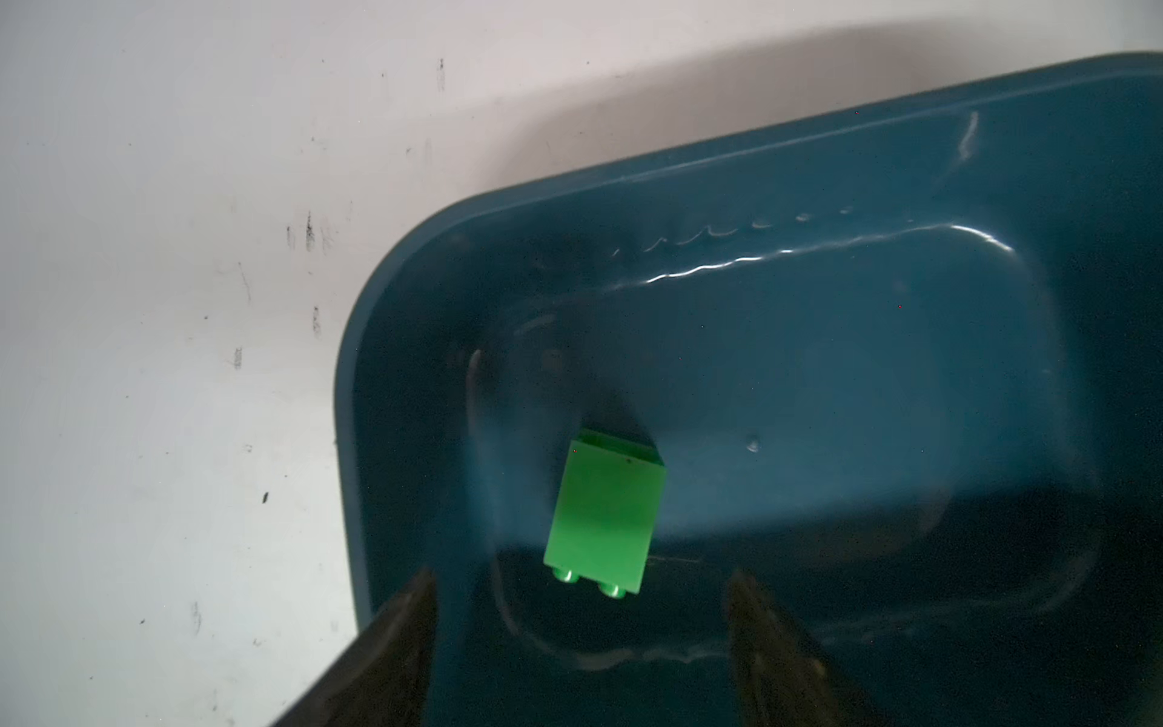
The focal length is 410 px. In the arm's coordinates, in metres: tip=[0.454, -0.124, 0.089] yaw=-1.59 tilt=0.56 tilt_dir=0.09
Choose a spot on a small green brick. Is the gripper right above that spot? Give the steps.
Small green brick: at (615, 473)
Spot straight below the gripper: (583, 535)
Error right in the image ≈ 0.011 m
Error up in the image ≈ 0.019 m
Image right, in the arm's axes = (cos(yaw), sin(yaw)) = (cos(-1.59), sin(-1.59)) = (-0.019, -1.000)
Image up, in the arm's axes = (-sin(yaw), cos(yaw)) = (1.000, -0.019)
Move = error right · image right + error up · image up = 0.011 · (-0.019, -1.000) + 0.019 · (1.000, -0.019) = (0.019, -0.011) m
Goal = tip + move = (0.454, -0.124) + (0.019, -0.011) = (0.473, -0.135) m
Length of the move = √(0.019² + (-0.011)²) = 0.022 m
Lined up (within 0.02 m)? 0.022 ≥ 0.02, so no
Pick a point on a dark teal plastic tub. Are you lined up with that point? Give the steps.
Dark teal plastic tub: at (854, 301)
Spot straight below the gripper: (583, 535)
Error right in the image ≈ 0.103 m
Error up in the image ≈ 0.075 m
Image right, in the arm's axes = (cos(yaw), sin(yaw)) = (cos(-1.59), sin(-1.59)) = (-0.019, -1.000)
Image up, in the arm's axes = (-sin(yaw), cos(yaw)) = (1.000, -0.019)
Move = error right · image right + error up · image up = 0.103 · (-0.019, -1.000) + 0.075 · (1.000, -0.019) = (0.073, -0.104) m
Goal = tip + move = (0.454, -0.124) + (0.073, -0.104) = (0.527, -0.228) m
Length of the move = √(0.073² + (-0.104)²) = 0.127 m
Lined up (within 0.02 m)? 0.127 ≥ 0.02, so no
